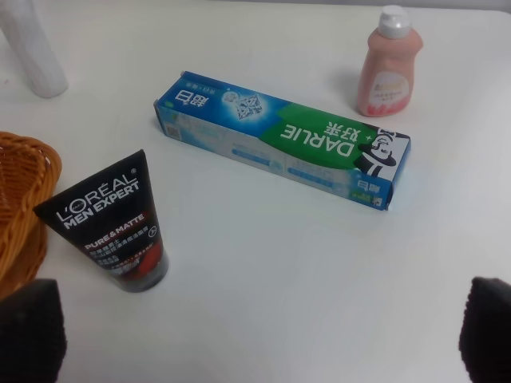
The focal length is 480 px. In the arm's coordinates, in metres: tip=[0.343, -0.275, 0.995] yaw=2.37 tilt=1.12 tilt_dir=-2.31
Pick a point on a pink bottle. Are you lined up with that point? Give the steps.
Pink bottle: at (389, 64)
Spot straight below the gripper: below the image
Offset right in the image ~ 0.116 m
Offset up in the image ~ 0.315 m
Image right, in the arm's axes = (cos(yaw), sin(yaw)) = (cos(2.37), sin(2.37)) = (-0.717, 0.697)
Image up, in the arm's axes = (-sin(yaw), cos(yaw)) = (-0.697, -0.717)
Move = offset right * image right + offset up * image up = 0.116 * (-0.717, 0.697) + 0.315 * (-0.697, -0.717) = (-0.303, -0.145) m
New position = tip + move = (0.343, -0.275) + (-0.303, -0.145) = (0.040, -0.420) m
Distance to move = sqrt((-0.303)**2 + (-0.145)**2) = 0.336 m
Lined up (within 0.02 m)? 0.336 >= 0.02, so no
